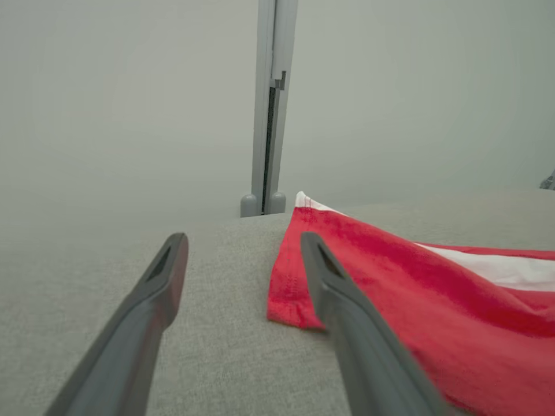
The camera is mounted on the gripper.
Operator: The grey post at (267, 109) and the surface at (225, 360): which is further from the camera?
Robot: Of the pair the grey post at (267, 109) and the surface at (225, 360), the one farther out is the grey post at (267, 109).
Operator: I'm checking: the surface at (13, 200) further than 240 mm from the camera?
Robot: yes
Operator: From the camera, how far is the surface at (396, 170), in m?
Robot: The surface at (396, 170) sits 0.798 m from the camera.
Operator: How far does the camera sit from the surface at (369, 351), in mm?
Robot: In this image, the depth of the surface at (369, 351) is roughly 63 mm.
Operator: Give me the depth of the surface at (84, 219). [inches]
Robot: The range from the camera to the surface at (84, 219) is 22.4 in.
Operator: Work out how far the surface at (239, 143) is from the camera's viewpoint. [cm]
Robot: Along the camera's viewing axis, the surface at (239, 143) is 61.5 cm out.
